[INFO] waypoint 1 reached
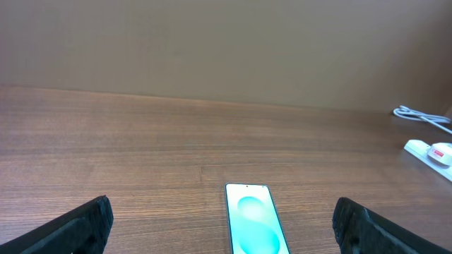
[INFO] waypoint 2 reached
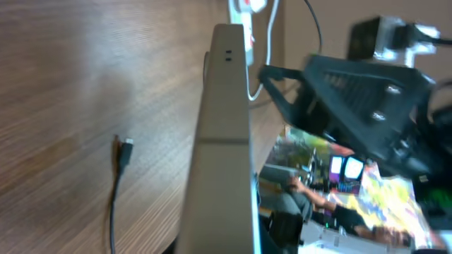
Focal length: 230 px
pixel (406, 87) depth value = 157 mm.
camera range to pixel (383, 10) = 646 mm.
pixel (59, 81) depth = 186 mm.
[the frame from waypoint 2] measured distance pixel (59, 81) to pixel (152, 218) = 204 mm.
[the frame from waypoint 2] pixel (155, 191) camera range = 307 mm.
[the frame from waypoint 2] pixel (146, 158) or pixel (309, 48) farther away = Pixel (309, 48).
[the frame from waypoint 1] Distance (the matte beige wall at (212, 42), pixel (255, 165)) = 325 mm.
